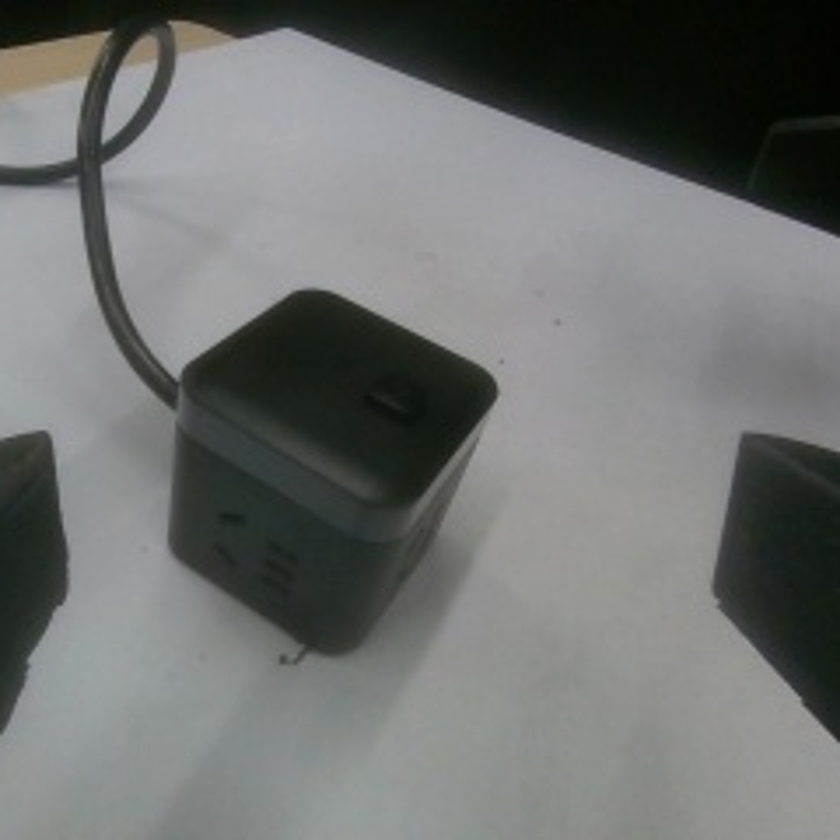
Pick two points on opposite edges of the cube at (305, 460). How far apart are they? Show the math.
Real size ≈ 7.9 cm
Edge pixels: (237, 597), (378, 316)
Apparent size = √((378 - 237)² + (597 - 316)²) = 314 px
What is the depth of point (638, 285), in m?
0.365
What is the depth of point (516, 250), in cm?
36.8
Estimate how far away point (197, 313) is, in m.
0.282
